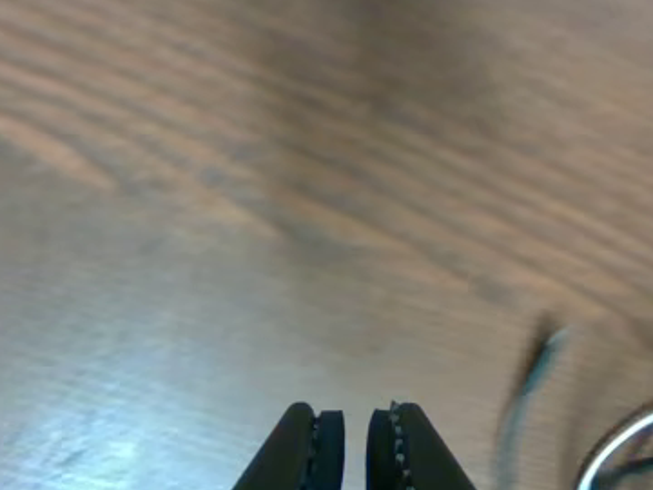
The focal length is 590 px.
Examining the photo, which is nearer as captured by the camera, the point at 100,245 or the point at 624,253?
the point at 100,245

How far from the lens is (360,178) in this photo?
25.9 centimetres

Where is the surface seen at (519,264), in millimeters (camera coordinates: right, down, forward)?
(89, 9, 267)

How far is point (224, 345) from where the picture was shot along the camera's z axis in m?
0.250

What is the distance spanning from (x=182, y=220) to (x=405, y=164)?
99mm

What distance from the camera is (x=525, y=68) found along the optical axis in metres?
0.270

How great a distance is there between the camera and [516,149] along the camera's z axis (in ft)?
0.881

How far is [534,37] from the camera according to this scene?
0.889 ft

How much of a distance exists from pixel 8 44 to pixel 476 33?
200 mm

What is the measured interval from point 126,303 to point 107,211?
38mm

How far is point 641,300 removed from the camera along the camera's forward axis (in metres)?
0.275

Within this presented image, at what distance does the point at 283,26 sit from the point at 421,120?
0.073 metres

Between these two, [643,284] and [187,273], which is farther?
[643,284]

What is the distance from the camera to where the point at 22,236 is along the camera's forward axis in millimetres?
240

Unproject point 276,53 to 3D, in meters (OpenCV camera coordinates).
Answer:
(-0.021, -0.083, 0.255)

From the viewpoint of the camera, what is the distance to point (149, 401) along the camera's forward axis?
0.805 feet

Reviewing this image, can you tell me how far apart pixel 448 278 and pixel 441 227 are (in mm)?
23

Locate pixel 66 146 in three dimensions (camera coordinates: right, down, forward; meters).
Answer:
(-0.105, -0.040, 0.243)

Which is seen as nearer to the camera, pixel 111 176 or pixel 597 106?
pixel 111 176

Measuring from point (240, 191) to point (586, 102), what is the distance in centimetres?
16.9

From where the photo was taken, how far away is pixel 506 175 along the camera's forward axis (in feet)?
0.878
